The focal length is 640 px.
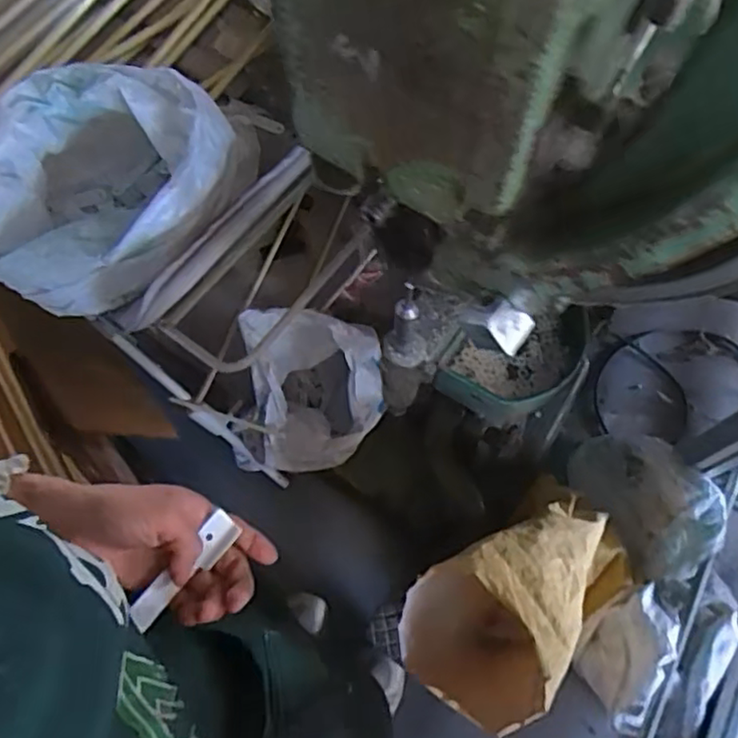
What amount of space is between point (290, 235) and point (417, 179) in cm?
140.4

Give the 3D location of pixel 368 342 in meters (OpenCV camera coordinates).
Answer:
(-0.001, -0.051, 1.181)

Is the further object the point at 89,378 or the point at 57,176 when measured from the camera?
the point at 89,378

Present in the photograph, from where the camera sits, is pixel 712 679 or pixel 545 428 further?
pixel 545 428

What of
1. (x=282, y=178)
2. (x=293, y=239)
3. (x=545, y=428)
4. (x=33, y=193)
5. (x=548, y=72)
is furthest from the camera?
(x=293, y=239)

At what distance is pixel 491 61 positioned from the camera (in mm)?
161

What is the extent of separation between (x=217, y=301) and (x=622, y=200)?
1.367 m

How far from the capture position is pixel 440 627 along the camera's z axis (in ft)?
3.760

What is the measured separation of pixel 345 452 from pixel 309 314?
273 mm

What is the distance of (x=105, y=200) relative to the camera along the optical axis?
84.2cm

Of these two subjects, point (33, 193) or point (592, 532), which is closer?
point (33, 193)

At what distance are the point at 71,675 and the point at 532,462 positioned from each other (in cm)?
107.0

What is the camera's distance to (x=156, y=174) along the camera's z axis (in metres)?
0.835

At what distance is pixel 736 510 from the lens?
128.7 centimetres

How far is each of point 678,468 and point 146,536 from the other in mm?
1121

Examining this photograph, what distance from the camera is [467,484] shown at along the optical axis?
1284 millimetres

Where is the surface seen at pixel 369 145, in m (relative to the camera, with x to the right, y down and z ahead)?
(0.000, -0.084, 0.233)

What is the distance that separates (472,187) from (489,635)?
1.136 meters

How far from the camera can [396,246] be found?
36.6cm

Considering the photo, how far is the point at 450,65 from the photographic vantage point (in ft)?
0.565

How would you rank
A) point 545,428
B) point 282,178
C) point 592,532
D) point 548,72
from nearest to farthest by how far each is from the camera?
point 548,72 < point 282,178 < point 592,532 < point 545,428

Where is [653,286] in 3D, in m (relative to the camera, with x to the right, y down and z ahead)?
(0.103, -0.030, 0.227)

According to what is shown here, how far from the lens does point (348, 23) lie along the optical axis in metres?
0.184
